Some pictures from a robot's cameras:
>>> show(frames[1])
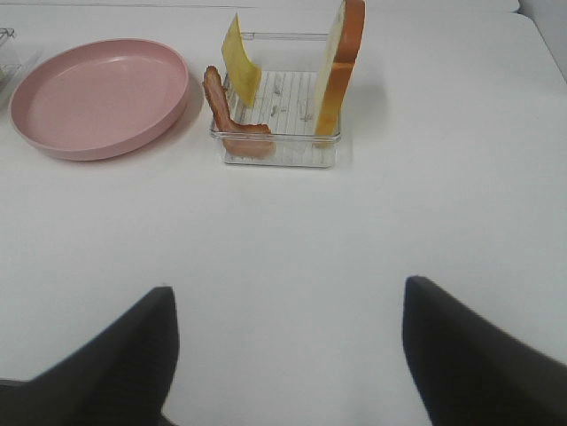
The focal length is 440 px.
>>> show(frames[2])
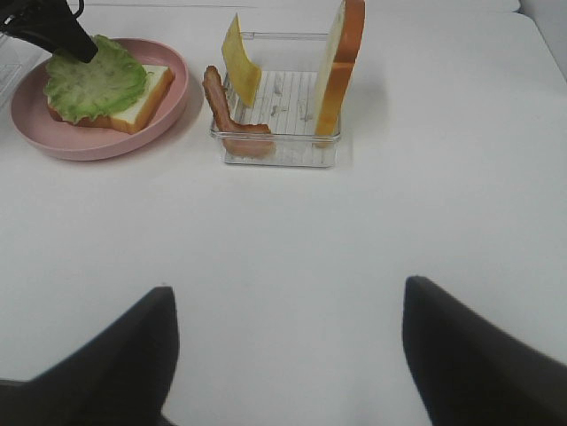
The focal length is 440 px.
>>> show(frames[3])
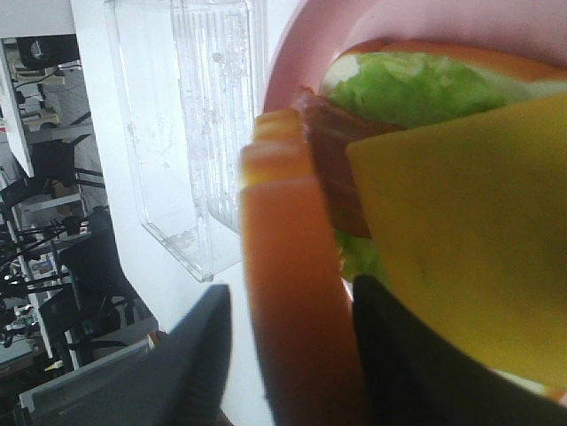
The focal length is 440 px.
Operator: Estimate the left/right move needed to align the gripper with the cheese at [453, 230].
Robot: 5.5cm right
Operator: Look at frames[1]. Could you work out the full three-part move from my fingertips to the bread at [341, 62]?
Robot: 6.0cm right, 4.1cm up, 32.5cm forward
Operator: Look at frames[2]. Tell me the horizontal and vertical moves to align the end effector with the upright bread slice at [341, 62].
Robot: 6.0cm right, 4.2cm up
